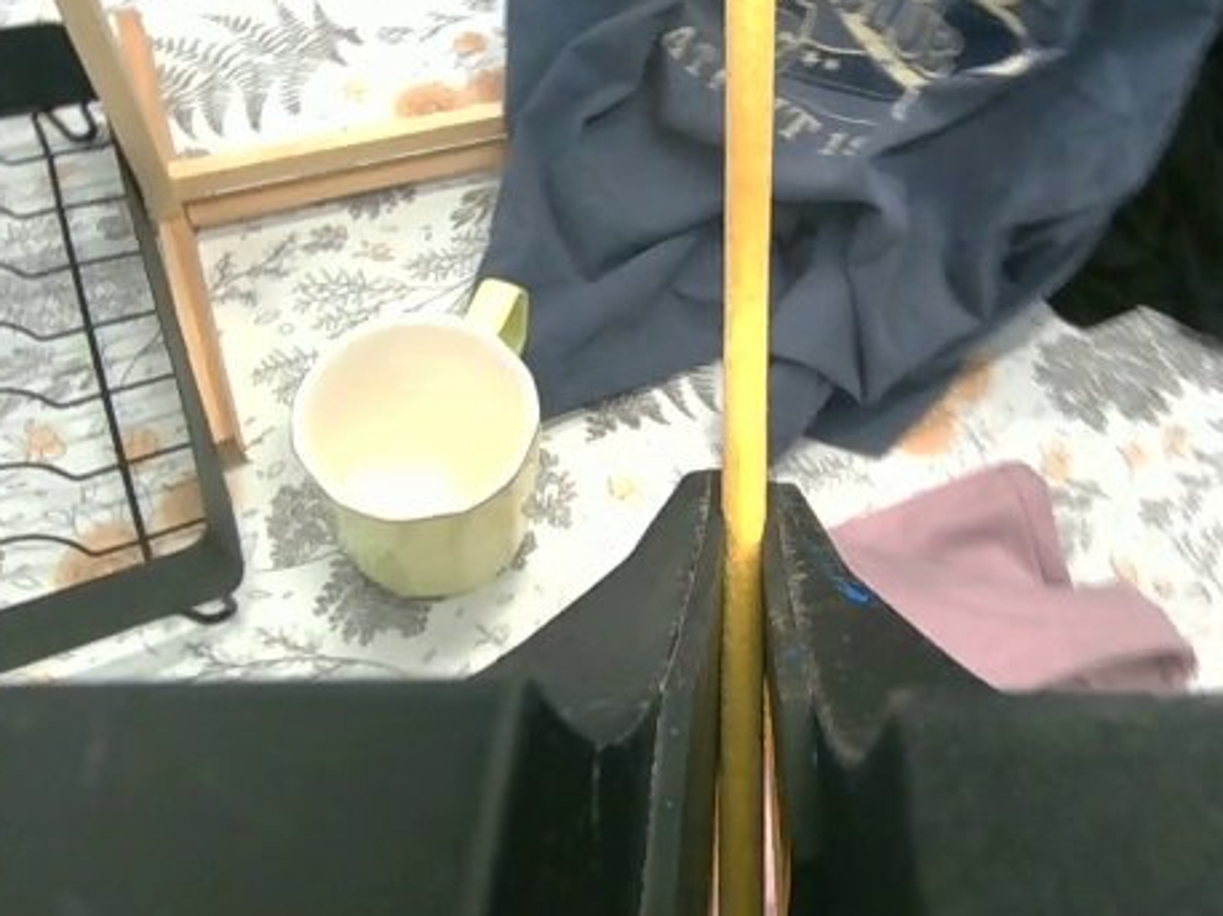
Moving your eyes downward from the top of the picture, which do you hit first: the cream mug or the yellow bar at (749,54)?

The yellow bar.

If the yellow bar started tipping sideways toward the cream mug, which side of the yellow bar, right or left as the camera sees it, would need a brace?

Left.

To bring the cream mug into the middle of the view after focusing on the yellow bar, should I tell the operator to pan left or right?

Left.

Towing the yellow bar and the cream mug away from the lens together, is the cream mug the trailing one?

No.

